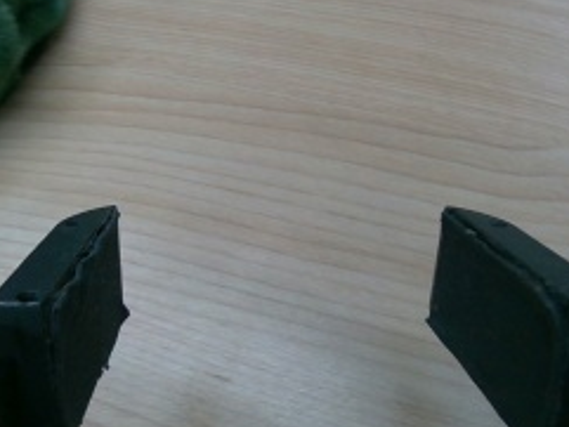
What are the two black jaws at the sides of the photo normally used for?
They are used to grasp and hold objects.

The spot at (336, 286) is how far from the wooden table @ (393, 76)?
0.083 metres

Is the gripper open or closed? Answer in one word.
Open

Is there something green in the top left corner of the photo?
Yes, there is.

